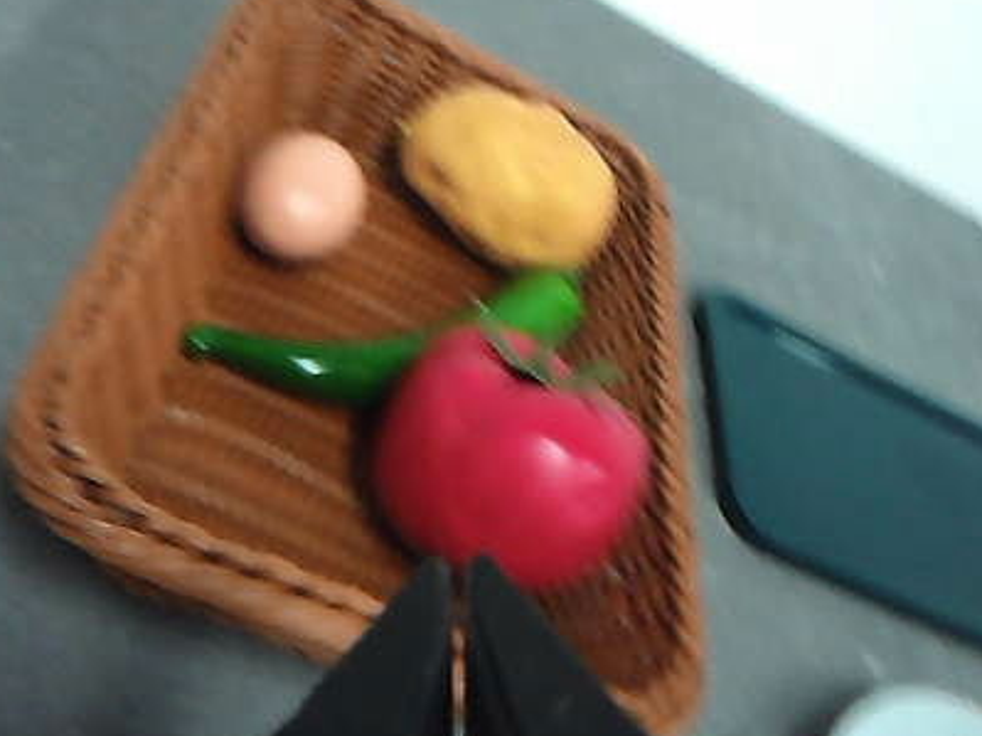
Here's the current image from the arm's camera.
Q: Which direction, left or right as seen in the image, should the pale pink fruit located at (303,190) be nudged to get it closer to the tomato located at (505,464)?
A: Right.
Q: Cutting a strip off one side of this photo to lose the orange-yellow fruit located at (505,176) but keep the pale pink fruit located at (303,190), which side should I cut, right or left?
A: Right.
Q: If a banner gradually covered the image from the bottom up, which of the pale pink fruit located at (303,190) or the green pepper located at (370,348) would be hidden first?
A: The green pepper.
